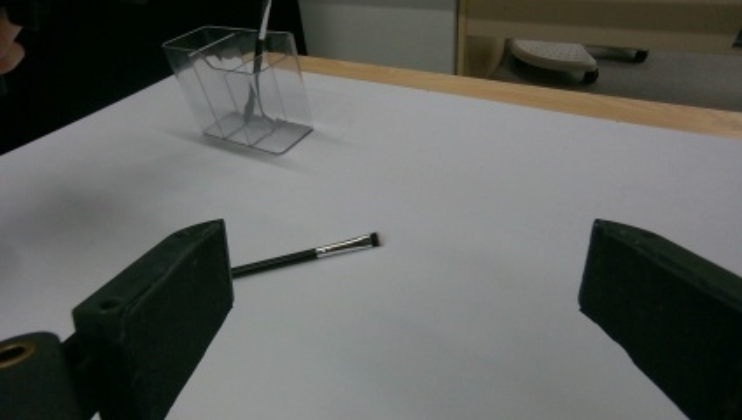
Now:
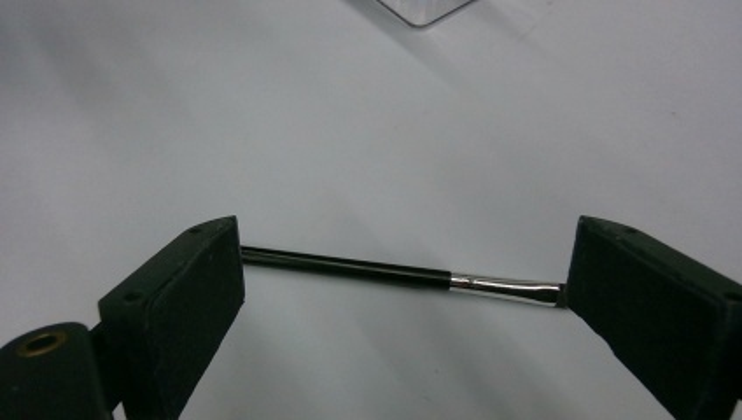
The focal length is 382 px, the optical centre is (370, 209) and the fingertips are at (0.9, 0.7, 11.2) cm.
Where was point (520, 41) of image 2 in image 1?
[339, 143]
